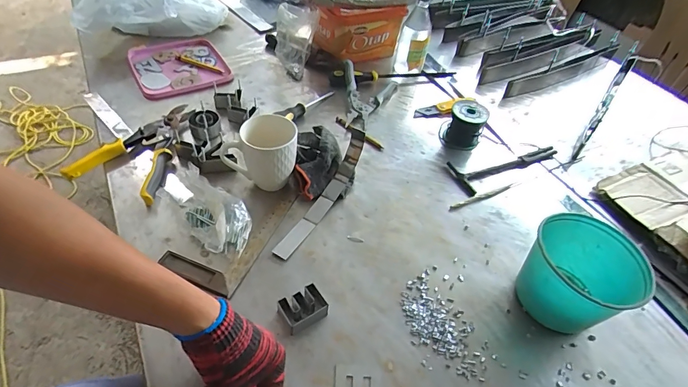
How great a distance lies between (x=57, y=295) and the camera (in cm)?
33.5

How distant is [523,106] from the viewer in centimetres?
89.1

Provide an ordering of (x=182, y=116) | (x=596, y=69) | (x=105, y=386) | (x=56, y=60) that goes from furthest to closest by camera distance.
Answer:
(x=56, y=60)
(x=596, y=69)
(x=182, y=116)
(x=105, y=386)

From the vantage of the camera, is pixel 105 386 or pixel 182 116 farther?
pixel 182 116

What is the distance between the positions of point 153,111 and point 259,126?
0.294m

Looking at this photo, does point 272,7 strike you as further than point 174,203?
Yes

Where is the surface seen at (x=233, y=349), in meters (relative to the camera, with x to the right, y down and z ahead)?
(-0.105, 0.148, 0.370)

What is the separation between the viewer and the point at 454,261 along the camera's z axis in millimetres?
581

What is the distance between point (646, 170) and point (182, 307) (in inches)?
31.72

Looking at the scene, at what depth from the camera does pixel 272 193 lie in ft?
2.142

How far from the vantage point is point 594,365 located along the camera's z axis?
0.497m

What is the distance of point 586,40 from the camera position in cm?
106.1

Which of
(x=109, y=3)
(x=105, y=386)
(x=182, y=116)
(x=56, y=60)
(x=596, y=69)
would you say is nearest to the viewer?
(x=105, y=386)

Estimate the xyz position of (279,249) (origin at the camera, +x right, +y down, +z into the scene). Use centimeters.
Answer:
(-9.4, 8.1, 56.9)

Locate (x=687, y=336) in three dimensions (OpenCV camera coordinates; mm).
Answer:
(461, 192, 534)

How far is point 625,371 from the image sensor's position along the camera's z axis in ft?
1.626

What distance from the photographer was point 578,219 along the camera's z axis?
1.725ft

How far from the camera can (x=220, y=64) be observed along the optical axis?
35.11 inches

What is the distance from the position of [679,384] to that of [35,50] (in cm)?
288.5

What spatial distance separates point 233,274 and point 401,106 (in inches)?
20.37

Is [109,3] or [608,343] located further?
[109,3]

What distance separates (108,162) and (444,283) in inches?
22.53

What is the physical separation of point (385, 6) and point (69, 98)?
1.826 metres
